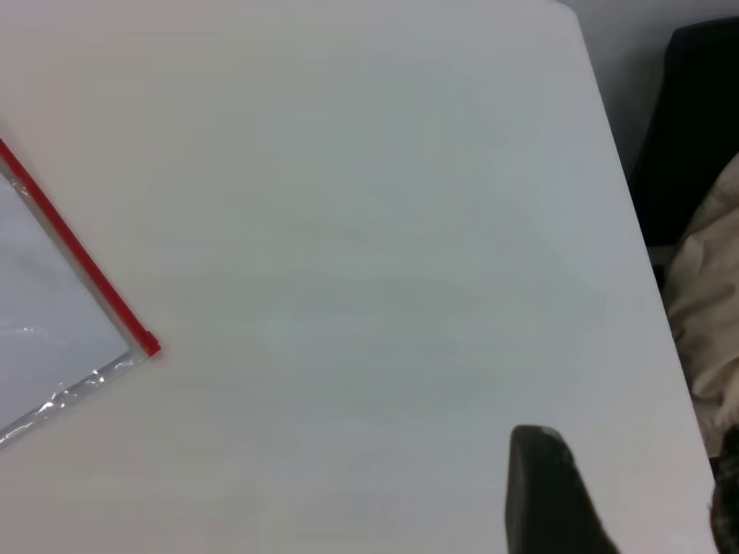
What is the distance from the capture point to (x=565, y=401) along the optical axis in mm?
511

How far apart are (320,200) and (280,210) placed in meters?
0.036

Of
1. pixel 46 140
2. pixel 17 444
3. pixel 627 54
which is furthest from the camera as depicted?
pixel 627 54

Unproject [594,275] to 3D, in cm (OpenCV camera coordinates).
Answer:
(18.7, -0.6, 57.0)

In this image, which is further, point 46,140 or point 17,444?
point 46,140

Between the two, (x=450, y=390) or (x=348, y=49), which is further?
(x=348, y=49)

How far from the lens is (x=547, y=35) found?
2.388ft

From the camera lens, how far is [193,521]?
455 mm

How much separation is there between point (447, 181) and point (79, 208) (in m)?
0.309

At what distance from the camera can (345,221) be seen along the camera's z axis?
0.586 meters

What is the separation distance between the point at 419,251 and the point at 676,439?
0.233m

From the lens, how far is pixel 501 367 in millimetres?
523

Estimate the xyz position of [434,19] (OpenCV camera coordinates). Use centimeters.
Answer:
(7.4, -27.4, 73.2)

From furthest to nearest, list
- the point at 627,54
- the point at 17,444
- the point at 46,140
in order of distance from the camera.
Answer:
the point at 627,54, the point at 46,140, the point at 17,444

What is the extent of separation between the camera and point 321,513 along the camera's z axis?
0.462 meters

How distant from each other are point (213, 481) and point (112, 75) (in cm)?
40.2

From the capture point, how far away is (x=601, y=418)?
50.6 cm

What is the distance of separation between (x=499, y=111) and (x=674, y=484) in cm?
36.1

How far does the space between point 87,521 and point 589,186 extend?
47.4 centimetres

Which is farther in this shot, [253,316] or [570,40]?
[570,40]

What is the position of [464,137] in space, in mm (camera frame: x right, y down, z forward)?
(93, -133, 645)

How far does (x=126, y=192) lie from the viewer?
0.589m

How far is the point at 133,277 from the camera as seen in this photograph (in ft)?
1.790
